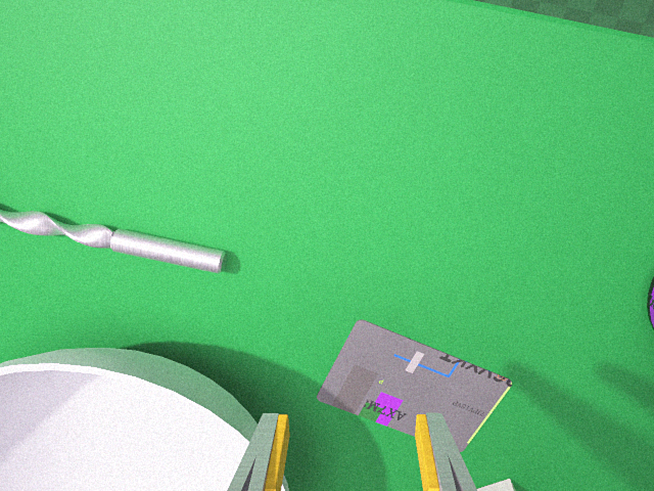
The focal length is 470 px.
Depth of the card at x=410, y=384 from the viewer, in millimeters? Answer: Looks like 236mm.
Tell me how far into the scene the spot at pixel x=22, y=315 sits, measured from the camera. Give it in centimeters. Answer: About 23.9cm.
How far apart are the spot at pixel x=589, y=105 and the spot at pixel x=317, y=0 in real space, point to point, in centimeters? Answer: They're about 11.1cm apart.
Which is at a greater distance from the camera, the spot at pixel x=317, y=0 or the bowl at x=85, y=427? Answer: The bowl at x=85, y=427 lies farther out.
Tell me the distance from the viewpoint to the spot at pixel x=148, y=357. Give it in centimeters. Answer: 20.0cm or so.
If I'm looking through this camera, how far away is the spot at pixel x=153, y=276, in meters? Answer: About 0.224m.
